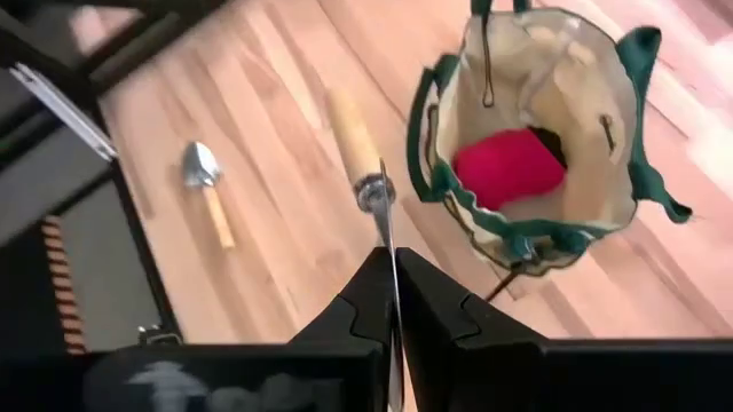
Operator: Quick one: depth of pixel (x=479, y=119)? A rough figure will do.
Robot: 38 cm
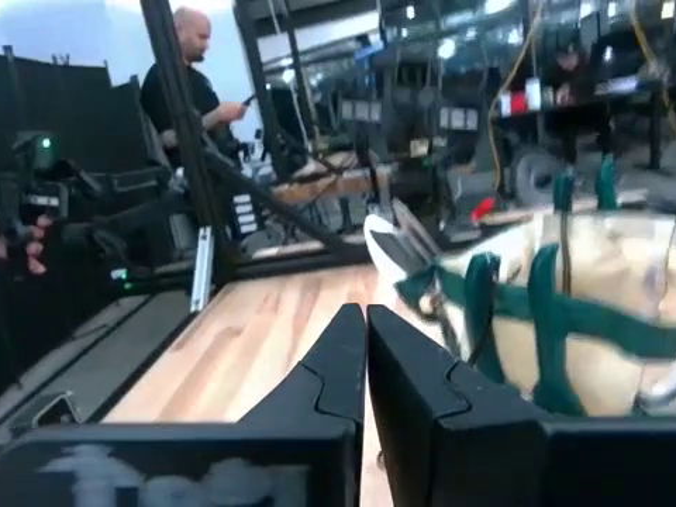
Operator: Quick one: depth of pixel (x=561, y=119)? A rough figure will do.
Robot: 419 cm
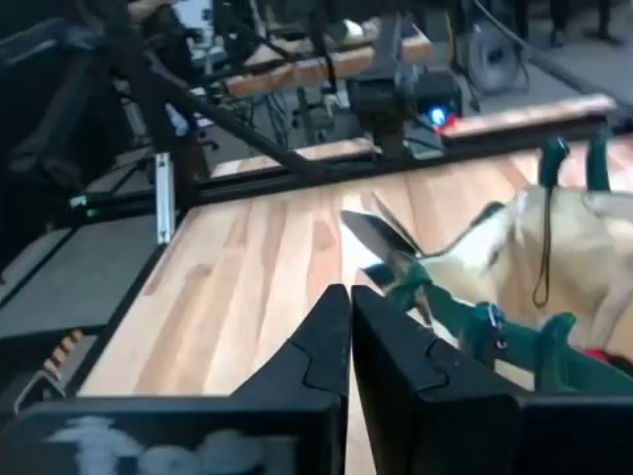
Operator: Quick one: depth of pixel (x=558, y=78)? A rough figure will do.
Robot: 328 cm
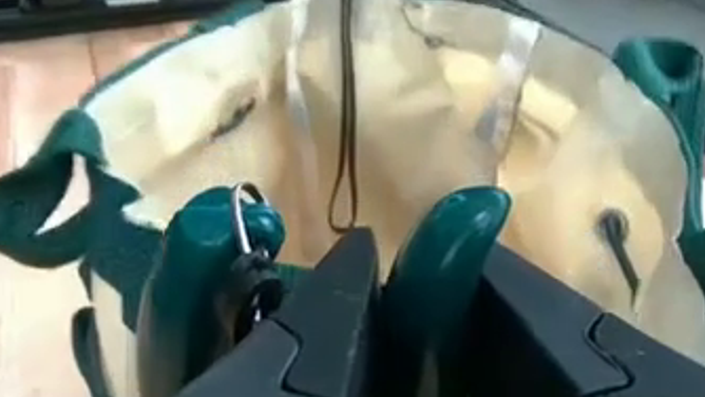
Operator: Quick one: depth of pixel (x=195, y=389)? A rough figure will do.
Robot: 6 cm
